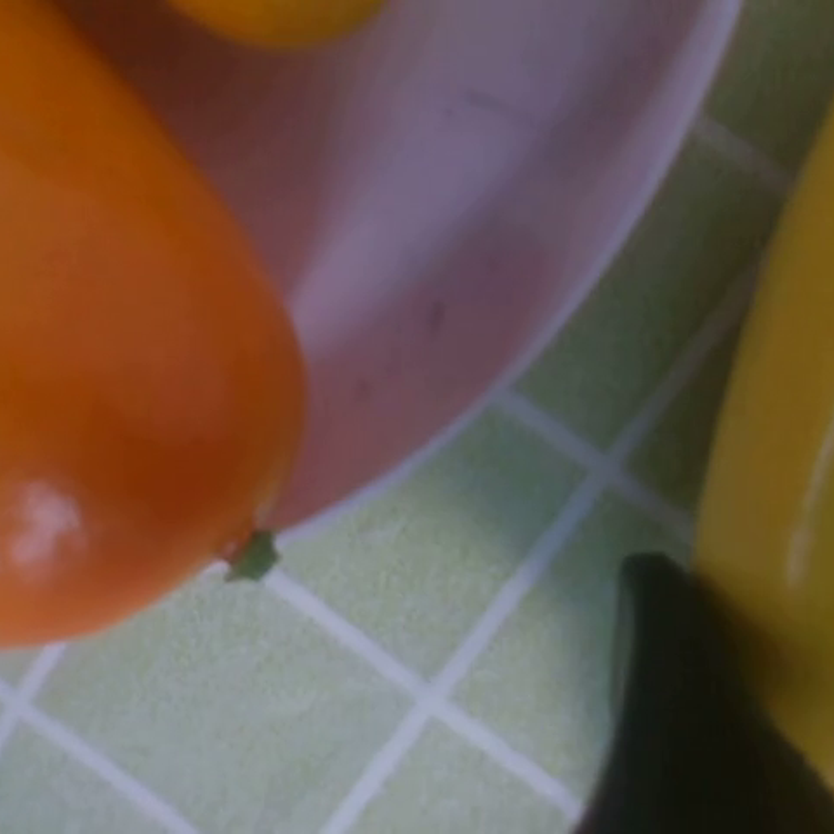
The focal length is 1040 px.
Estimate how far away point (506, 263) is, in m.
0.128
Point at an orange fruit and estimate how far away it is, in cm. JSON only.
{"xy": [59, 348], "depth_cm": 9.4}
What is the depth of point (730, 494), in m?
0.108
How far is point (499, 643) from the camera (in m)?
0.140
